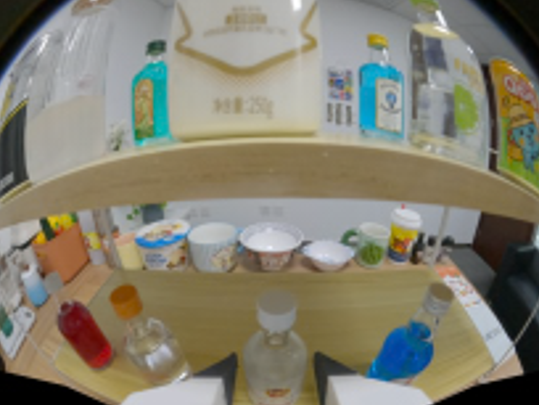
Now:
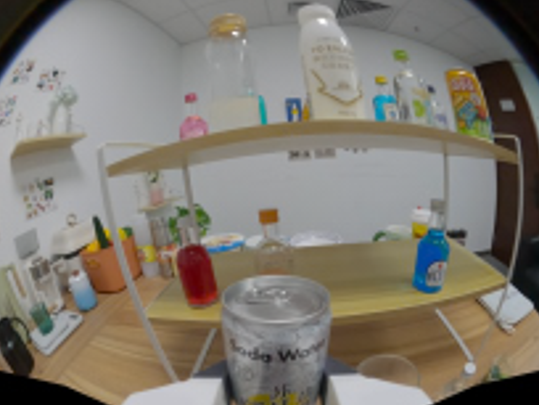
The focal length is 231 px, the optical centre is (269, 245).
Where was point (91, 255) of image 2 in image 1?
[39, 247]
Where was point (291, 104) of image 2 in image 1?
hidden
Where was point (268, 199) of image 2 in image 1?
hidden
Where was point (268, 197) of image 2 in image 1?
hidden
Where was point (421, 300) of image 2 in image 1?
out of view
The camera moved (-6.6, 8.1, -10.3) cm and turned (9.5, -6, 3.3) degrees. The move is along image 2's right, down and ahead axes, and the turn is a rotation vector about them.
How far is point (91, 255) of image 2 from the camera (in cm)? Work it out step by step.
Same point in image 1: (39, 247)
Lens distortion: too large to triangulate
Estimated depth: about 55.4 cm
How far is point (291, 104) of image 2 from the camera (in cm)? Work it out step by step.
Same point in image 1: hidden, so can't triangulate
Estimated depth: about 167.0 cm
